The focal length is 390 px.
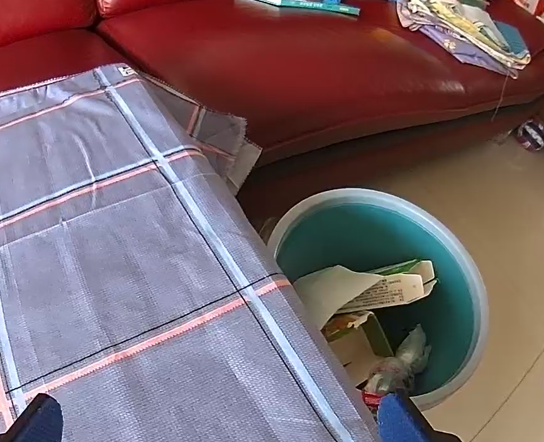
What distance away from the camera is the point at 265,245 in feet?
0.925

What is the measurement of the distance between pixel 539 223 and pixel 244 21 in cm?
122.1

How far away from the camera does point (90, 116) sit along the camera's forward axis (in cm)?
36.9

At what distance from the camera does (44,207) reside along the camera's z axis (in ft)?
0.911

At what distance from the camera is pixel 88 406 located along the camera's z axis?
0.602ft

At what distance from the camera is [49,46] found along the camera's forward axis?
0.674 m

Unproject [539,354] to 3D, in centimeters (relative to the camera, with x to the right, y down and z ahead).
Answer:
(75.4, 31.9, 83.5)

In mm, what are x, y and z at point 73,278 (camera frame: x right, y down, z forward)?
(-136, 36, 238)

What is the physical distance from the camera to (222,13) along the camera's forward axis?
2.665 ft

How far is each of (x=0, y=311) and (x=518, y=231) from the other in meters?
1.403

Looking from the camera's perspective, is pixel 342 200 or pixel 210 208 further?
pixel 342 200

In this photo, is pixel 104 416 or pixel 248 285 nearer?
pixel 104 416

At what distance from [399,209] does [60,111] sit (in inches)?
15.35

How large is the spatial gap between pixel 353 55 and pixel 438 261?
1.683 ft

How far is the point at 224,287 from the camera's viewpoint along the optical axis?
0.826ft

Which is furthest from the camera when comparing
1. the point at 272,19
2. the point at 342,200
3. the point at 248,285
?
the point at 272,19

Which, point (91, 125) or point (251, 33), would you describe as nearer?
point (91, 125)

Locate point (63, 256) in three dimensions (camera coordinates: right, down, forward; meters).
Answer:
(-0.149, 0.022, 0.249)

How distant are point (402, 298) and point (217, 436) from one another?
10.01 inches

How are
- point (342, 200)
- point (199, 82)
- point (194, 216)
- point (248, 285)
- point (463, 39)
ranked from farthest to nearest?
point (463, 39), point (199, 82), point (342, 200), point (194, 216), point (248, 285)

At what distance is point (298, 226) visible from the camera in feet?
1.273

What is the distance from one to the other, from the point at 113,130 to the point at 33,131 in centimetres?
9.3

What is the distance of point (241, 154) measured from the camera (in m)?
0.555
